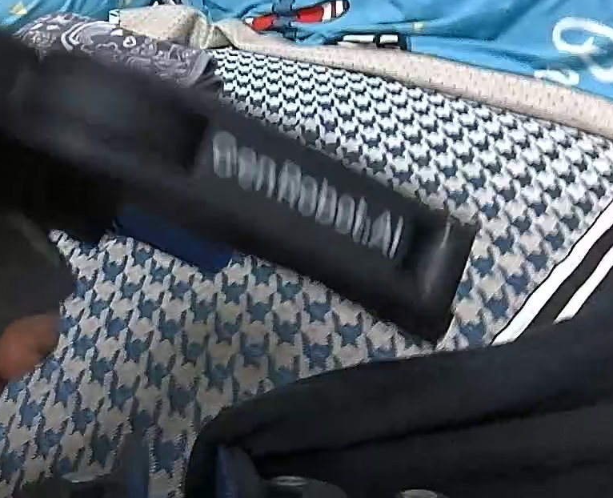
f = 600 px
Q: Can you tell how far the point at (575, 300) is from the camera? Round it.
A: roughly 28cm
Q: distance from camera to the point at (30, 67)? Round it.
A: roughly 9cm
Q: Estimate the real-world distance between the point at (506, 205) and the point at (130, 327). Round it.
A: roughly 24cm
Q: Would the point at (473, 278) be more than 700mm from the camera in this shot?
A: no
